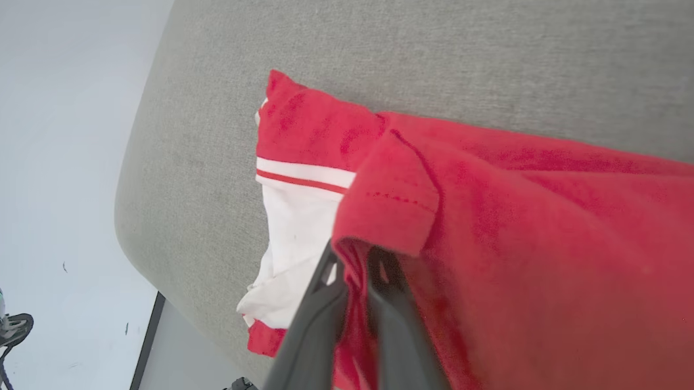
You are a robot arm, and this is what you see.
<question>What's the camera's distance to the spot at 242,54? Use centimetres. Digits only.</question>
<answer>31.1</answer>
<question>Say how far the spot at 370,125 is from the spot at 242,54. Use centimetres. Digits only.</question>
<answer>20.9</answer>
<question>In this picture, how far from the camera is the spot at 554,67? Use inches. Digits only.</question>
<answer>5.6</answer>
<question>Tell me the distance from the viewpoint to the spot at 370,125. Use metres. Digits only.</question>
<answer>0.168</answer>
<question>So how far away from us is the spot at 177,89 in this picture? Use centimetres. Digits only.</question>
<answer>39.9</answer>
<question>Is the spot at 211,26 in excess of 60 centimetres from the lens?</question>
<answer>No.</answer>
